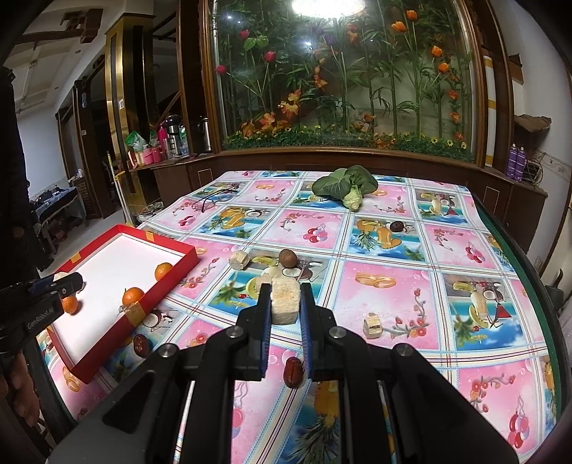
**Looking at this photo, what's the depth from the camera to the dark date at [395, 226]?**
34.6 centimetres.

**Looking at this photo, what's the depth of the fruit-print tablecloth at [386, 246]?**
31.7 centimetres.

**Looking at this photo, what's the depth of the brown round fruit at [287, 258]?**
28.6 centimetres.

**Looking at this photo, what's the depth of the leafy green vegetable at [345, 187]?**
42.5 centimetres.

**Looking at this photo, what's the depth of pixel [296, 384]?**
15.0 centimetres.

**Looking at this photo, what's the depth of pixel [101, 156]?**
261.6 centimetres.

